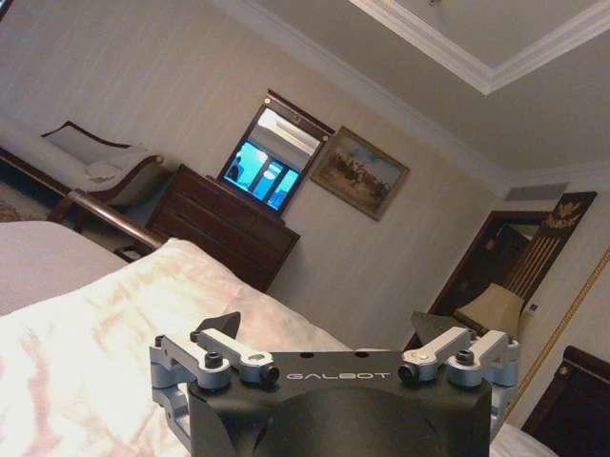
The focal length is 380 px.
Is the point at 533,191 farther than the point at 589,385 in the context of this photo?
Yes

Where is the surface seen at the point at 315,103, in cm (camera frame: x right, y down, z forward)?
(9.5, -125.2, 361.8)

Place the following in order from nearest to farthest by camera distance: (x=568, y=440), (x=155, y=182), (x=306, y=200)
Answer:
(x=568, y=440), (x=155, y=182), (x=306, y=200)

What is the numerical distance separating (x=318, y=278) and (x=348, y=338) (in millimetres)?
686

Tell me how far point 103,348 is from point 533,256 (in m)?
3.012

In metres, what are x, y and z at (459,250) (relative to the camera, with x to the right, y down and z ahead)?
(1.573, 0.182, 3.837)

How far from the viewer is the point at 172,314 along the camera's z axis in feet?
3.036

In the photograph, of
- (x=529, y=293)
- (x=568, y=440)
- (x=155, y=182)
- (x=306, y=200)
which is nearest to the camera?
(x=568, y=440)

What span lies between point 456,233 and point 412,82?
1.568 metres

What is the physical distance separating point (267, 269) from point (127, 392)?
8.620ft

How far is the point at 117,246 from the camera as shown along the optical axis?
329.8 cm

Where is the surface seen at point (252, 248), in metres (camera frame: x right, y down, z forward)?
(-0.454, 0.125, 3.167)

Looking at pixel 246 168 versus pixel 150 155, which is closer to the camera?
pixel 150 155

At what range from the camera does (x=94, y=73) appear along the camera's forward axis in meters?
3.442

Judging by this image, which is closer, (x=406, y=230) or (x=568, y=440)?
(x=568, y=440)

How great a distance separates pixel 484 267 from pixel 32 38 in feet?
15.369

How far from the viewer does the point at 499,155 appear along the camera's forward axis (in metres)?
3.548

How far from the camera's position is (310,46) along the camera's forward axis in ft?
11.582

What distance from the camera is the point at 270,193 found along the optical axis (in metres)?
3.621

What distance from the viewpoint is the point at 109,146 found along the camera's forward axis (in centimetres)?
342.8

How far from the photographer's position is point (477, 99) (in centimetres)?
290.8

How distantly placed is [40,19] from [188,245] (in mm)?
3199

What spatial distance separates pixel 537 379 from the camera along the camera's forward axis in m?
2.226
